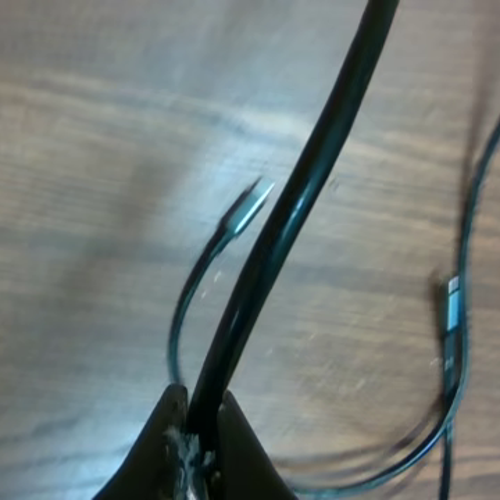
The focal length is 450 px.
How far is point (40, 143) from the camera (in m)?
0.210
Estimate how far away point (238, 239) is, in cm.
22.6
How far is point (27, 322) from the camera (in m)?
0.219
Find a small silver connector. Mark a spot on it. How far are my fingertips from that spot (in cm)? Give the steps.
Where the fingertips would meet: at (202, 411), depth ≈ 9.5 cm
Small silver connector: at (240, 214), depth ≈ 22.4 cm
Forward = object depth - fingertip depth = 22.4 - 9.5 = 12.9 cm
Right of the fingertips ≈ 1.8 cm
Down from the fingertips ≈ -5.2 cm
Total distance = √(forward² + right² + down²) = √(12.9² + 1.8² + (-5.2)²) = 14.0 cm
